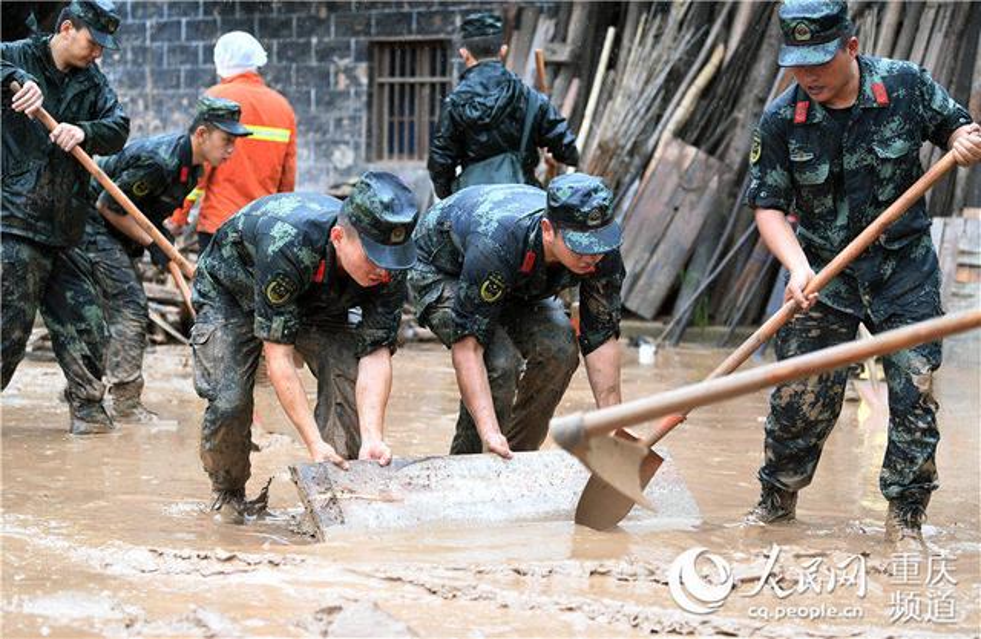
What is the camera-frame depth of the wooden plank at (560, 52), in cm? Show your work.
Edges: (544, 52), (576, 52)
Real span across the view ~ 27.5 cm
Span in pixels = 576 - 544 = 32 px
Focal length ~ 2900 px
Distance from the camera = focal length * real span / span in pixels = 2900 * 27.5 / 32 = 2492.2 cm
